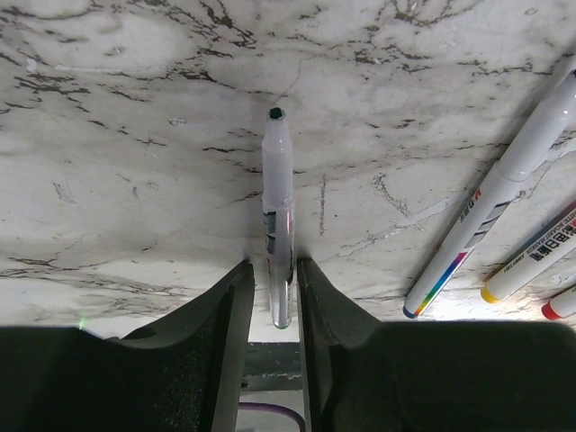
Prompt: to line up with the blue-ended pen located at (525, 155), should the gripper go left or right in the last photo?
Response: right

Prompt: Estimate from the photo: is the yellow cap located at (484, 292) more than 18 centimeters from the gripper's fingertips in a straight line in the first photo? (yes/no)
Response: no

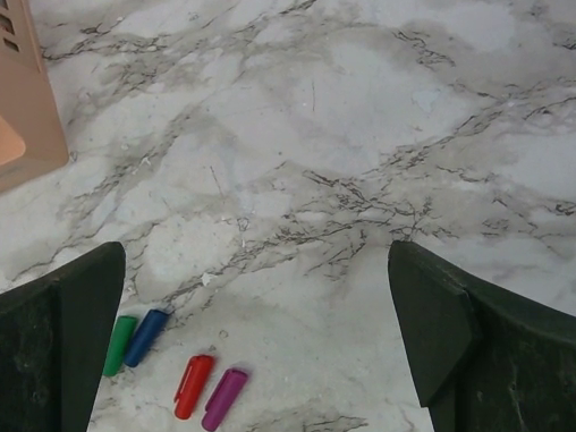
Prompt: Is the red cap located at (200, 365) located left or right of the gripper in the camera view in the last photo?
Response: left

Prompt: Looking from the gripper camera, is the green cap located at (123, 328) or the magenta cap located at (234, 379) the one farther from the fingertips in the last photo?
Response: green cap

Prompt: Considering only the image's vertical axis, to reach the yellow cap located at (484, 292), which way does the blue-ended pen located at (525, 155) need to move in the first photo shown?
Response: down

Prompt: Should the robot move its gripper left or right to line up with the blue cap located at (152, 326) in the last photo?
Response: left

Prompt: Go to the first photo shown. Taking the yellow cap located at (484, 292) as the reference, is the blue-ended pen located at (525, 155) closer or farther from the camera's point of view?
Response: closer

